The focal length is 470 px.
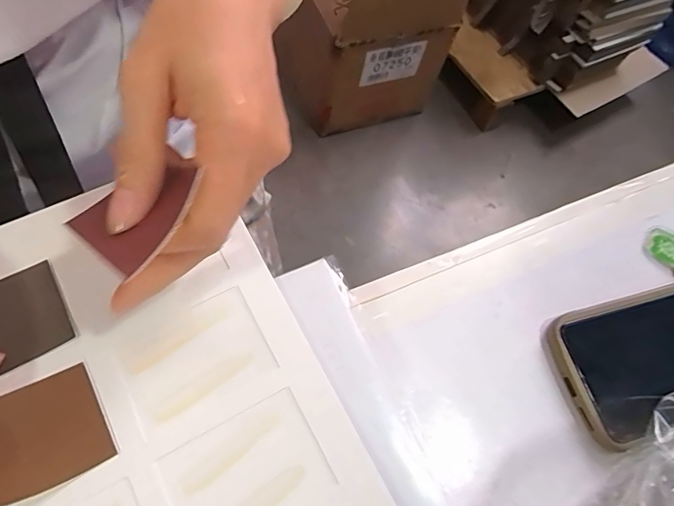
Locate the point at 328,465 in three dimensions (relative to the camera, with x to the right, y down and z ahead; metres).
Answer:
(-0.004, 0.100, 0.221)

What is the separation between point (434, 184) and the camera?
129.0 centimetres

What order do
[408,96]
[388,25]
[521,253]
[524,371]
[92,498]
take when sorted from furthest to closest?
[408,96] → [388,25] → [521,253] → [524,371] → [92,498]

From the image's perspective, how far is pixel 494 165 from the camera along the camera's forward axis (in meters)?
1.36

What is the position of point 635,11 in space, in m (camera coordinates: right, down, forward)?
(0.747, -0.606, 1.188)

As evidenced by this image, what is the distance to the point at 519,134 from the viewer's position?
142.0 cm

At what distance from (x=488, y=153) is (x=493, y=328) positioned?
1.18m

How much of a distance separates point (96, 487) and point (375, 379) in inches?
5.52

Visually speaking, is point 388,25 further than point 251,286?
Yes

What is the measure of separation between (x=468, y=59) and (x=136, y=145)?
1.43m

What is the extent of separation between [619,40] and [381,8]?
694mm

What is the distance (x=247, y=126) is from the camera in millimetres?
172

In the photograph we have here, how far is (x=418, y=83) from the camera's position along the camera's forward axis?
1.29m

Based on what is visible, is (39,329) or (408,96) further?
(408,96)

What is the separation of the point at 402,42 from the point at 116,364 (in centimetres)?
103.2

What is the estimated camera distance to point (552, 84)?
52.74 inches

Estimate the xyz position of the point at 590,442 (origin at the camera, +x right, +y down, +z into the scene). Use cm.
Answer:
(14.6, 10.9, 27.8)

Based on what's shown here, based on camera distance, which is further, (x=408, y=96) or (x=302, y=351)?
(x=408, y=96)

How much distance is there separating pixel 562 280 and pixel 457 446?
5.66 inches

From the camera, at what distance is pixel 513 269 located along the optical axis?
1.074 ft

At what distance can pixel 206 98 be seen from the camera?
0.17 meters

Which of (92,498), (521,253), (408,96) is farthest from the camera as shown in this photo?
(408,96)

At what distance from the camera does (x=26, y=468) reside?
0.655ft
